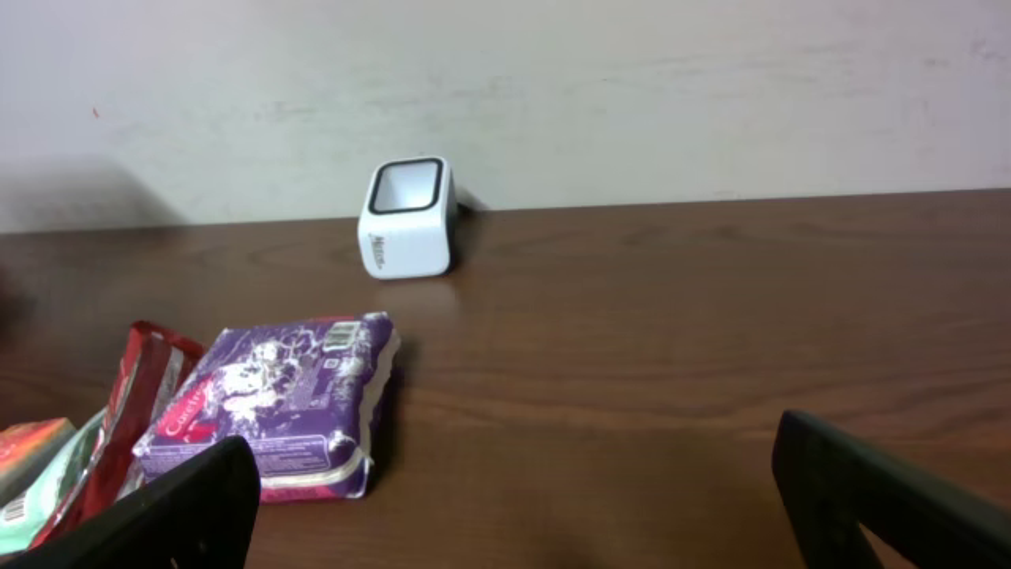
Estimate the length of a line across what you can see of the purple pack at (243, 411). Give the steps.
Real size ≈ 12.4 cm
Opposite edges: (161, 416), (377, 404)
Size in the image = √((377 − 161)² + (416 − 404)²) = 216 px
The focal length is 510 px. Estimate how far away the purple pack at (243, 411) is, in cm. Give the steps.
Distance = focal length × real size ÷ size in the image = 510 × 12.4 ÷ 216 = 29.3 cm
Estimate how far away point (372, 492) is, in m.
0.30
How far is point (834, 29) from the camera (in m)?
0.47
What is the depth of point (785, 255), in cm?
45.9
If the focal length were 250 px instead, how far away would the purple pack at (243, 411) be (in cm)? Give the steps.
Distance = focal length × real size ÷ size in the image = 250 × 12.4 ÷ 216 = 14.4 cm
